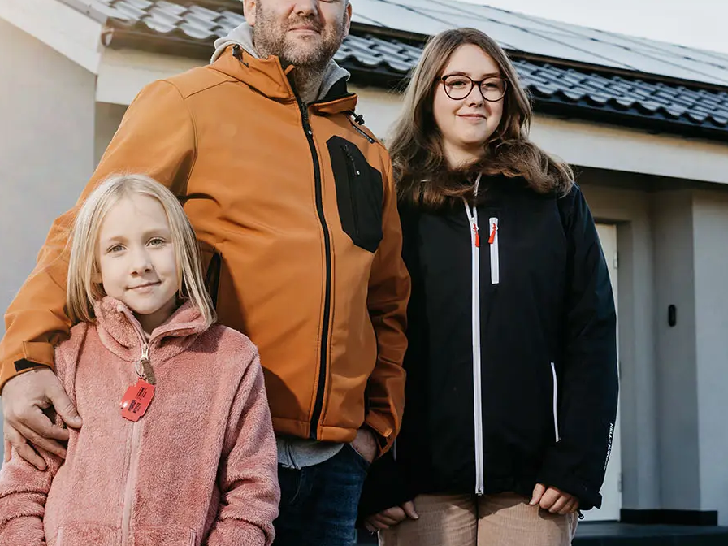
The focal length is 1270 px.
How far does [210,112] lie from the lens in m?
2.32

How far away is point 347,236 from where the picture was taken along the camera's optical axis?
2.32 meters

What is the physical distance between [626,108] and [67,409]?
19.4ft

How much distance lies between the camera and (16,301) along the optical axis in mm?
2229

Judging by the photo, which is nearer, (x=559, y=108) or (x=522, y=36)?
(x=559, y=108)

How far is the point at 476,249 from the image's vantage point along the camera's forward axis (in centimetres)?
256

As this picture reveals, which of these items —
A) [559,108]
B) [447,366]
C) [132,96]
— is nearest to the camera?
[447,366]

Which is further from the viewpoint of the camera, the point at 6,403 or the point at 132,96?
the point at 132,96

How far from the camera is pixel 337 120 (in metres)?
2.51

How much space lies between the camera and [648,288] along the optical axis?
8.83m

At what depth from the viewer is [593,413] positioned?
250 cm

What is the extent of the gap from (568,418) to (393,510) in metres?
0.39

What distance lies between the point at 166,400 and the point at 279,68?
2.21ft

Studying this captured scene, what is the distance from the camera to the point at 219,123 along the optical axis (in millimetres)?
2314

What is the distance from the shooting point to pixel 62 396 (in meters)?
2.12

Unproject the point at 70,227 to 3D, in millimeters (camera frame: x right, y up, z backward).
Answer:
(-520, 81, -2313)

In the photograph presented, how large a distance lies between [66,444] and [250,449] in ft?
0.97

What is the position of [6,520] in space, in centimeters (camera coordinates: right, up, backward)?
(-57, -40, -209)

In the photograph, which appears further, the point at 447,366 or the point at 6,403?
the point at 447,366

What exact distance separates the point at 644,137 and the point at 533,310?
18.0 feet

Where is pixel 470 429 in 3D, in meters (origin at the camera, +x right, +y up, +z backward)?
(0.21, -0.31, -2.48)

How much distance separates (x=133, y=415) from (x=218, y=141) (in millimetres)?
524

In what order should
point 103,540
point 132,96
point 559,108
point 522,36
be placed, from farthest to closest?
1. point 522,36
2. point 559,108
3. point 132,96
4. point 103,540
